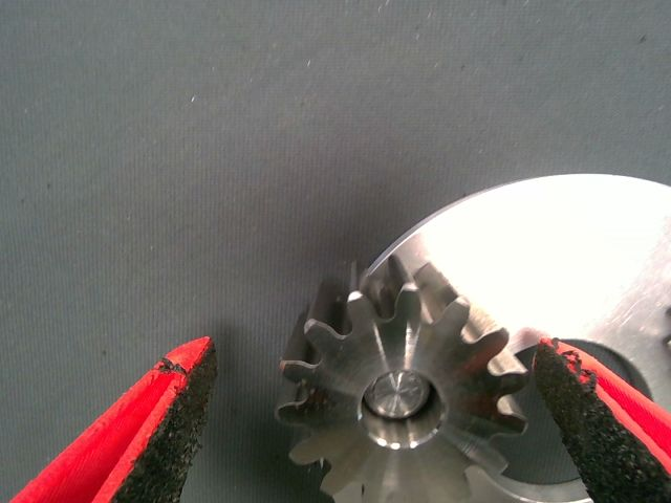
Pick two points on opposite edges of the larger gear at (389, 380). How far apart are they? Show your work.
Actual span ~ 4.4 cm
Edge pixels: (290, 380), (523, 380)
Span in the image = 523 - 290 = 233 px
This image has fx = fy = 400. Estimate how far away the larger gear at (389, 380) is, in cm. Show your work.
Distance = focal length * actual span / span in the image = 400 * 4.4 / 233 = 7.6 cm
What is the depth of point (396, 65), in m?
0.10
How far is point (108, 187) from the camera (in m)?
0.11
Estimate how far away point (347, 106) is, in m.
0.11
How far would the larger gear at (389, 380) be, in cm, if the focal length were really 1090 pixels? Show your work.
Distance = focal length * actual span / span in the image = 1090 * 4.4 / 233 = 20.6 cm
